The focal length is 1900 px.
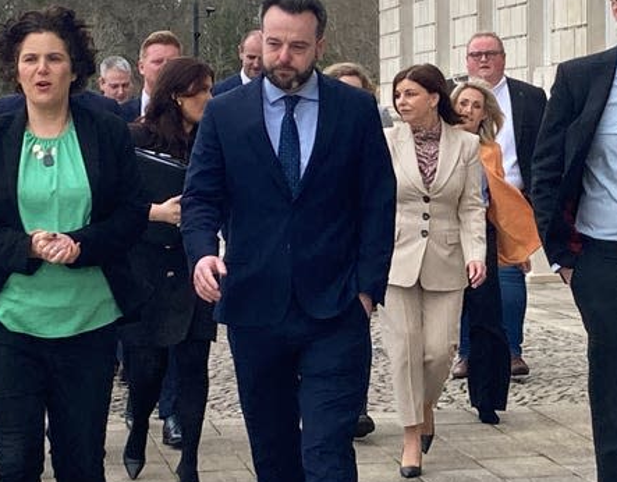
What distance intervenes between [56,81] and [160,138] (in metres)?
2.43

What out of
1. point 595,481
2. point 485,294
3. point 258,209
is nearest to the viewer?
point 258,209

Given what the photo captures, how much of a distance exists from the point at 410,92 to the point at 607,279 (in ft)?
8.73

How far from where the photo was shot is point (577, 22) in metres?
22.3

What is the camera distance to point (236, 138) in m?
5.72

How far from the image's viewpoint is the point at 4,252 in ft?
18.1

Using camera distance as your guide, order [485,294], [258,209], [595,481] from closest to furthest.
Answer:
1. [258,209]
2. [595,481]
3. [485,294]

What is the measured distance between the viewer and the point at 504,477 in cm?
801

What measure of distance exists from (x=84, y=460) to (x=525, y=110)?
589 cm

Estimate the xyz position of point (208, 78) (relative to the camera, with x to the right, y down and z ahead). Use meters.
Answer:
(-0.43, -0.70, 8.16)

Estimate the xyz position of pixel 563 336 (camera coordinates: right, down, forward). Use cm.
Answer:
(186, 70, 1384)

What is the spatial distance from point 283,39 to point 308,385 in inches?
40.5

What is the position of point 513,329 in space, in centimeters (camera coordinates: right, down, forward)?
(122, 53, 1130)

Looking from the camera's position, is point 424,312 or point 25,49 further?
point 424,312

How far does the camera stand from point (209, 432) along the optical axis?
30.6ft

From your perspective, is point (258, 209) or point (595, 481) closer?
point (258, 209)

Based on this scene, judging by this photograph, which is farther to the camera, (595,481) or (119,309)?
(595,481)

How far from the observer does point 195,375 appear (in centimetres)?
801

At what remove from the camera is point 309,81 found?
5.77 metres

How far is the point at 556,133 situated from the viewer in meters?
6.10

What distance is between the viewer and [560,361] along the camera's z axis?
12.2 m

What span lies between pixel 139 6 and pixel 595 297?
57956 millimetres

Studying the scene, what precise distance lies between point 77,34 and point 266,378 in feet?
3.99
